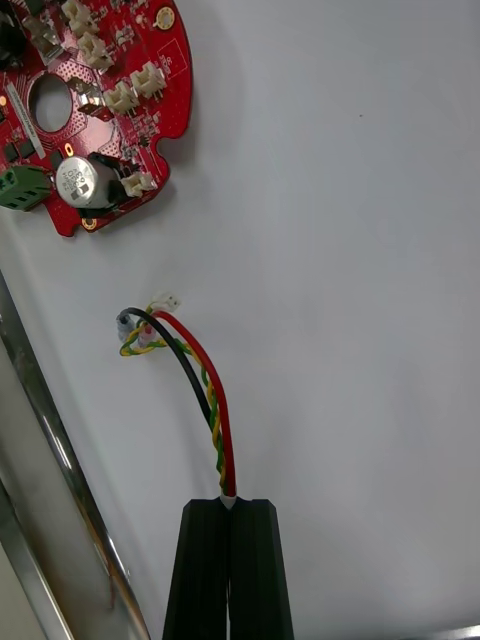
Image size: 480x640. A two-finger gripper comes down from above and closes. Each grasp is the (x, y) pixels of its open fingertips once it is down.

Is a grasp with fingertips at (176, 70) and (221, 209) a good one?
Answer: No

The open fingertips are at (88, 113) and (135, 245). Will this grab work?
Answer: Yes

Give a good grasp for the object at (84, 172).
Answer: [[91, 240], [117, 134]]

